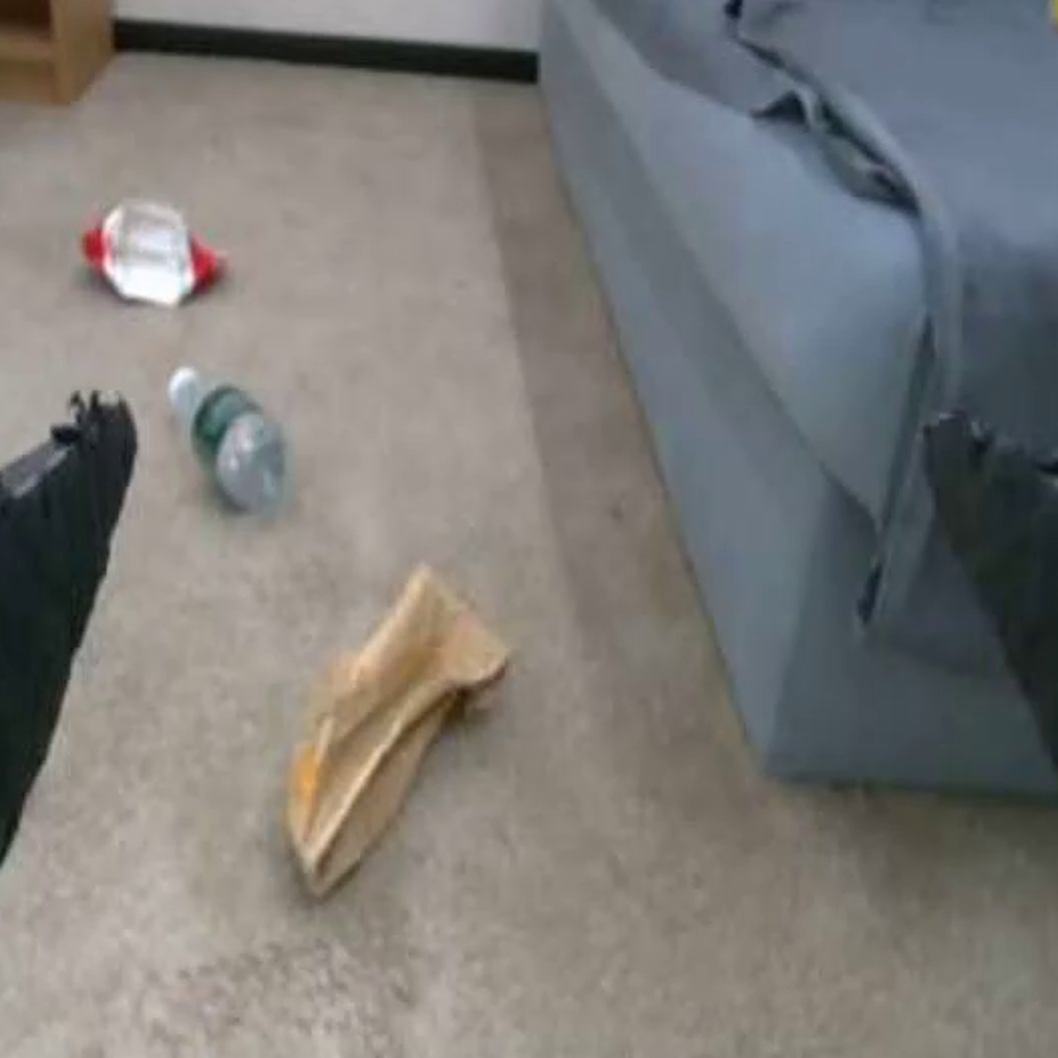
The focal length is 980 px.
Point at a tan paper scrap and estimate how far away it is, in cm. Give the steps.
Location: (379, 719)
Endpoints: (287, 845), (469, 606)
Apparent span = √((469 - 287)² + (845 - 606)²) = 300 px
Actual span ≈ 18.0 cm
Depth = focal length · actual span / apparent span = 980 · 18.0 / 300 = 58.8 cm
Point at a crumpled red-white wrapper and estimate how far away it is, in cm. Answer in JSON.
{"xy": [149, 254], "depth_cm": 110.6}
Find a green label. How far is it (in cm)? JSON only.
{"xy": [230, 441], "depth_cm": 80.2}
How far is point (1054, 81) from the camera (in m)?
0.735
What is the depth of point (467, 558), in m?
0.822
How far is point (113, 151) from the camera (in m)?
1.463
